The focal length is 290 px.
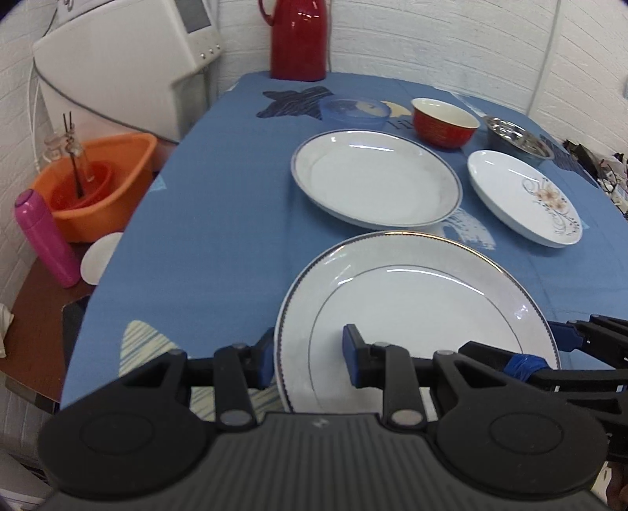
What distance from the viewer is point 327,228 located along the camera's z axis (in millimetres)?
264

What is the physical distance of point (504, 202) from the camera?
12.52 inches

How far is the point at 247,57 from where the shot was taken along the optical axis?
0.624m

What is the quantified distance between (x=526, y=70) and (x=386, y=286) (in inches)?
37.15

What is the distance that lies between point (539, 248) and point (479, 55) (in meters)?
0.690

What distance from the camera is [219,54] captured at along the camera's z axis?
55.9 cm

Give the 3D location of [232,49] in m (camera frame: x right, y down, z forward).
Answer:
(-0.243, -0.561, 0.601)

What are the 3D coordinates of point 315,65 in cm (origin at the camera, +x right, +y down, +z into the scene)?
(-1.9, -45.6, 57.3)

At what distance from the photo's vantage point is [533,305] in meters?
0.164

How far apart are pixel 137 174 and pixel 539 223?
64.3cm

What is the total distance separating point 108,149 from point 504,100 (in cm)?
113.2

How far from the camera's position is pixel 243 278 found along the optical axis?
224mm

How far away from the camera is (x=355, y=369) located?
10.6 centimetres

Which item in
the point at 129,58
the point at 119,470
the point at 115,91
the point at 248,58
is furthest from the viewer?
the point at 248,58

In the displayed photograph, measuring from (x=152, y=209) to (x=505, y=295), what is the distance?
0.334 meters

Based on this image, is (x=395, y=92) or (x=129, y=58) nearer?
(x=129, y=58)

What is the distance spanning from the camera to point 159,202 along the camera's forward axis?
27.7 centimetres

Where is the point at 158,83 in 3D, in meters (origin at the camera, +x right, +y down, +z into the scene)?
(-0.344, -0.369, 0.454)

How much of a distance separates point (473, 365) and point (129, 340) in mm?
218

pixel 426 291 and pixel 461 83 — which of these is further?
pixel 461 83

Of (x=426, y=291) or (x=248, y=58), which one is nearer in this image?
(x=426, y=291)

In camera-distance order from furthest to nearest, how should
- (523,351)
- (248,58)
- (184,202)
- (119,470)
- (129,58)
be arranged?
(248,58), (129,58), (184,202), (523,351), (119,470)

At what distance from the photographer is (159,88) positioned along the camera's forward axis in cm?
46.3
